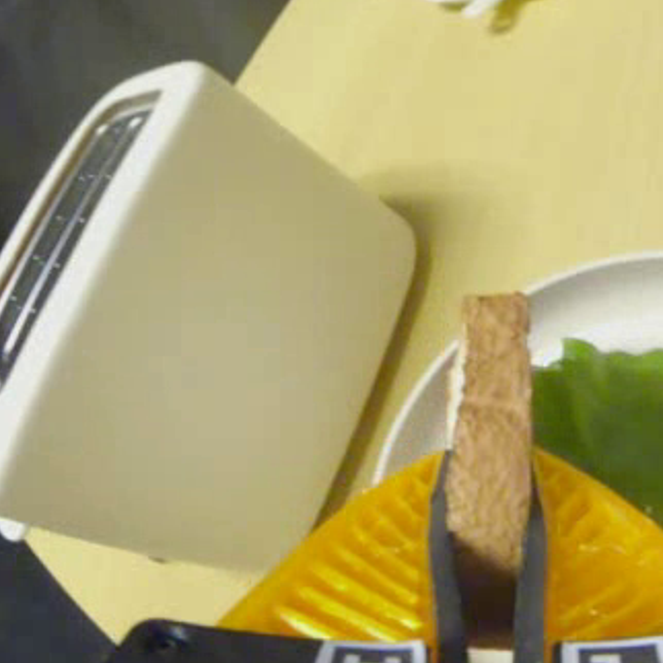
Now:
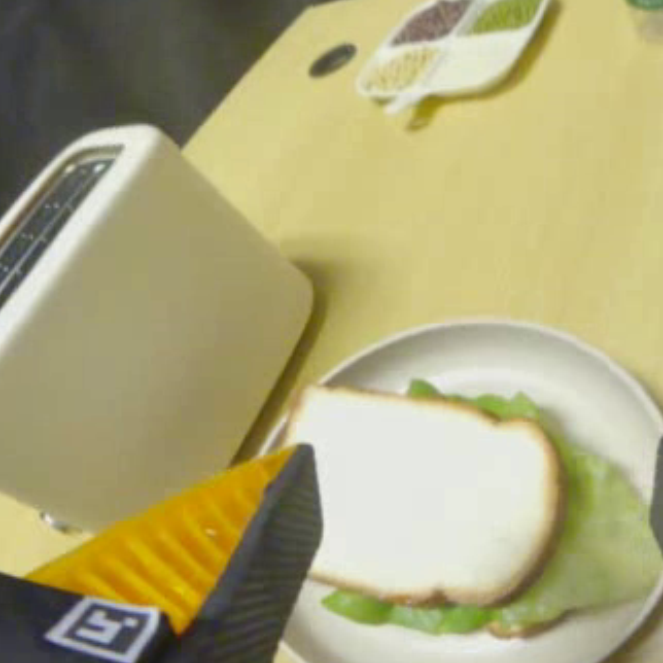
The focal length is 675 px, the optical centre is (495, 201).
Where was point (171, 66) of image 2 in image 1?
[206, 1]
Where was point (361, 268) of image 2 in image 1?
[466, 200]
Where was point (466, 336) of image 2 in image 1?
[622, 277]
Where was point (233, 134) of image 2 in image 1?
[289, 62]
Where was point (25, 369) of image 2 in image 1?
[71, 381]
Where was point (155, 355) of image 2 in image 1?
[235, 336]
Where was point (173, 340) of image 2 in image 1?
[256, 315]
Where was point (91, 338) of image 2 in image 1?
[150, 328]
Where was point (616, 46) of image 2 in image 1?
out of view
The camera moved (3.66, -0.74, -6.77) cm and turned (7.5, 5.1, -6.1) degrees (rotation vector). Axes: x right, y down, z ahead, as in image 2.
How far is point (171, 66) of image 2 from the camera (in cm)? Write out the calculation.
In image 1: (206, 1)
Lens distortion: too large to triangulate
Depth by eye ~ 79.5 cm
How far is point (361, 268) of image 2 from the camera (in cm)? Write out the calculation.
In image 1: (466, 200)
Lens distortion: too large to triangulate
Depth by eye ~ 41.1 cm
